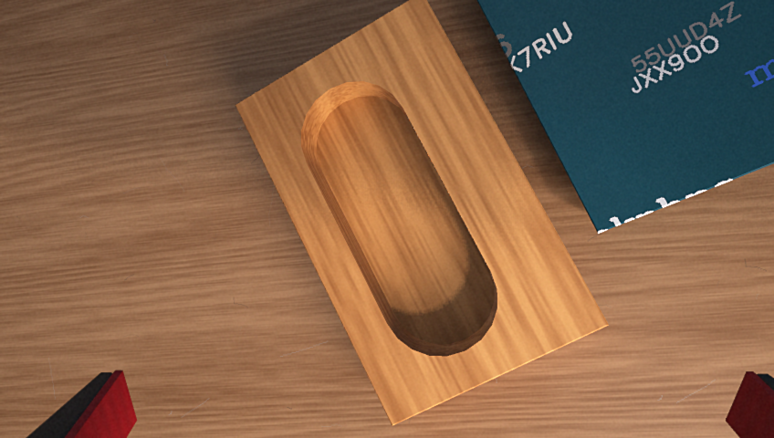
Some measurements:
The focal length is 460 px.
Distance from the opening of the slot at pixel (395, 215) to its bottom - 18 millimetres
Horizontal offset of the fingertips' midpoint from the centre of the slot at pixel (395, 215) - 41 millimetres
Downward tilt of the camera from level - 80 degrees
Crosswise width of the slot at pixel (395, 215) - 41 millimetres
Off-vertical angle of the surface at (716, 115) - 66 degrees
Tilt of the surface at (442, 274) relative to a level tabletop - 0 degrees
